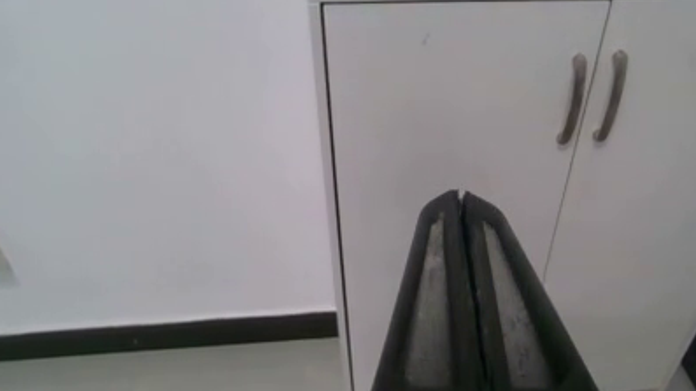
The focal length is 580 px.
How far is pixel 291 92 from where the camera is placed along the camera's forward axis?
83.7 centimetres

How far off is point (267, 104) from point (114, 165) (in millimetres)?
251

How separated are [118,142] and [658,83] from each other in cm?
71.7

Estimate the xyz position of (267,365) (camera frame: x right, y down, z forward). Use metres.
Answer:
(-0.154, 0.328, 1.105)

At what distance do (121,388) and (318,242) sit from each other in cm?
46.5

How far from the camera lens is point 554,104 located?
535mm

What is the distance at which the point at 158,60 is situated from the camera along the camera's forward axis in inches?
31.67

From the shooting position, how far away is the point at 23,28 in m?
0.776

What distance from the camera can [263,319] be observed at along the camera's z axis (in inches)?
43.71

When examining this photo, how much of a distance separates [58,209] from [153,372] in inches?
14.35

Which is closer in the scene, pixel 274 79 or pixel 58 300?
pixel 274 79

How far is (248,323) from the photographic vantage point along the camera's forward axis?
1.115 m

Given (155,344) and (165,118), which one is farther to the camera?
(155,344)

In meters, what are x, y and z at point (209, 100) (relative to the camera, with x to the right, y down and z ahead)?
(-0.191, -0.130, 0.840)

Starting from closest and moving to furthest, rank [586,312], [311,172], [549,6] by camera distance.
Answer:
[549,6]
[586,312]
[311,172]

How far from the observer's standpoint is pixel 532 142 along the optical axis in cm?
56.1

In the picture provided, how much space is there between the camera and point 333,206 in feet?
1.898

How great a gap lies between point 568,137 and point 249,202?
1.813 feet

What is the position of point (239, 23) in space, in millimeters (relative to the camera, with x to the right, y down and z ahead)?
(-137, -219, 777)

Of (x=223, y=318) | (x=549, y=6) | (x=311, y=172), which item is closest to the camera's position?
(x=549, y=6)

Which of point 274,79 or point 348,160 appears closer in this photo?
point 348,160

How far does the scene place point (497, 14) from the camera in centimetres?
47.8

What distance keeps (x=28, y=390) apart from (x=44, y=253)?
0.296m
